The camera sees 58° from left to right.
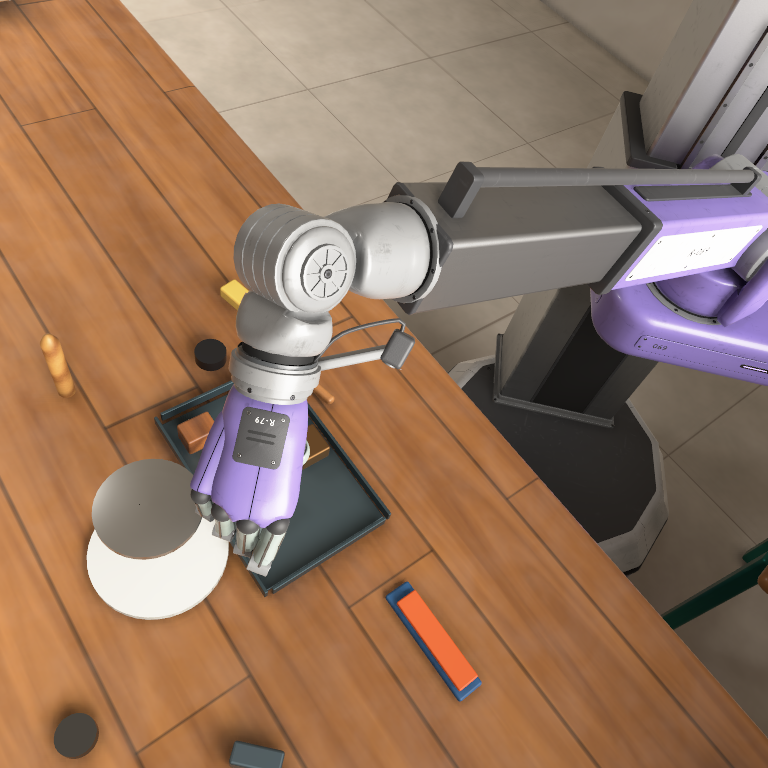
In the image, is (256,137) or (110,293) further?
(256,137)

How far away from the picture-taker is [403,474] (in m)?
0.85

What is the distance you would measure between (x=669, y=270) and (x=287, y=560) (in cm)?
53.9

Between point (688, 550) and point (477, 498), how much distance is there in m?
1.13

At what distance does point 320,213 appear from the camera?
219.7 cm

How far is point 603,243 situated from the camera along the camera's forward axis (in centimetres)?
65.1

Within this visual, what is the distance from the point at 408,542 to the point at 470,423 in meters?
0.19

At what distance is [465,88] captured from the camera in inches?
108.41

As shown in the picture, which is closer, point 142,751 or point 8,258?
point 142,751

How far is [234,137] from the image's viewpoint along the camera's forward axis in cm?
115.5

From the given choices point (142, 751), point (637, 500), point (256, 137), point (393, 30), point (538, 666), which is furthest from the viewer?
point (393, 30)

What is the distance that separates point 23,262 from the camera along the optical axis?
3.054ft

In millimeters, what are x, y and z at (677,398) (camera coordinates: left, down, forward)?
(-855, 42, 2014)

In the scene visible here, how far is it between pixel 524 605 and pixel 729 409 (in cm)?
152.0

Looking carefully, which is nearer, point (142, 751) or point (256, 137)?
point (142, 751)

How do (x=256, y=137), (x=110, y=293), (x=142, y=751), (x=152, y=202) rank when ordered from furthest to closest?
(x=256, y=137) > (x=152, y=202) > (x=110, y=293) > (x=142, y=751)

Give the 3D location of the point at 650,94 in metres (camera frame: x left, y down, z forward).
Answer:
(-0.420, -0.456, 1.089)

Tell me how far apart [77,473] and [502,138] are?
223.8cm

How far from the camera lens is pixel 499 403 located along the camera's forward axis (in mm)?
1574

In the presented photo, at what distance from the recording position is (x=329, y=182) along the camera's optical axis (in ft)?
7.51

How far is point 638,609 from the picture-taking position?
2.624ft

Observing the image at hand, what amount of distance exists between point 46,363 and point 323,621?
0.46m

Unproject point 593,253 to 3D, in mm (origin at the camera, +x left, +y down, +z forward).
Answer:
(-199, -124, 656)
